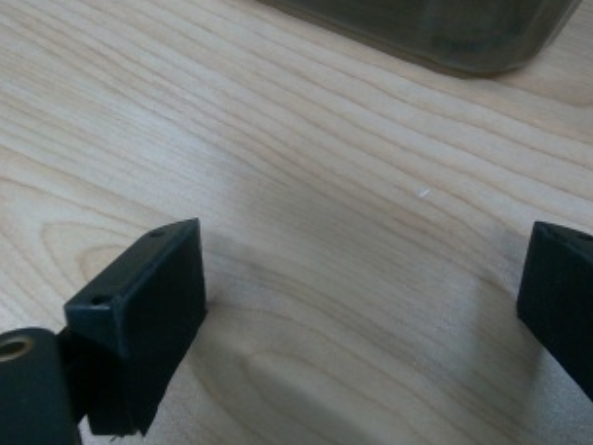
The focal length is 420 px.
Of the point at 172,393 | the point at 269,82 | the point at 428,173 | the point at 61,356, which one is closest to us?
the point at 61,356

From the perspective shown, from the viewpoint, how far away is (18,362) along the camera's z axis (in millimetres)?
57

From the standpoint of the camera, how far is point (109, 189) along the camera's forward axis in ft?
0.40

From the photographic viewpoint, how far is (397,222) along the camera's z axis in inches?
4.41

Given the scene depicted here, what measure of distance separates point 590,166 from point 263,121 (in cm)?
9.7

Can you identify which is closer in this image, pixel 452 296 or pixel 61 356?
pixel 61 356

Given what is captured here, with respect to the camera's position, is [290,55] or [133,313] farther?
[290,55]

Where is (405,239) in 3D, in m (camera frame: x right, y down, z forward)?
(0.029, 0.005, 0.109)

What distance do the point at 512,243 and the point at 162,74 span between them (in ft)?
0.40

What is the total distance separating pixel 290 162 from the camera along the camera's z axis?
124 mm

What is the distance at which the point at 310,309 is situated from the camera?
0.335 ft

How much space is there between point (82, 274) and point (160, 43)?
8.7 centimetres

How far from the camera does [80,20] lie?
16.0 cm

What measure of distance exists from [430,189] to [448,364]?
0.05m

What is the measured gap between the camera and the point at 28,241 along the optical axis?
116mm

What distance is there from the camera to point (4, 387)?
0.174 ft

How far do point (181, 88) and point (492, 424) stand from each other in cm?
12.9

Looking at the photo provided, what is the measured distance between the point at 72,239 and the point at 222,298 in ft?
0.15

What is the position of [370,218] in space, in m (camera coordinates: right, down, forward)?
(0.020, -0.001, 0.113)

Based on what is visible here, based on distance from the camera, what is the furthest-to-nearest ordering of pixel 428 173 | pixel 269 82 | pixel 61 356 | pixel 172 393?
pixel 269 82, pixel 428 173, pixel 172 393, pixel 61 356

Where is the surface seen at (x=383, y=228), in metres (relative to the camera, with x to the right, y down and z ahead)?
(0.023, 0.002, 0.112)

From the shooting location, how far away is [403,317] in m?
0.10
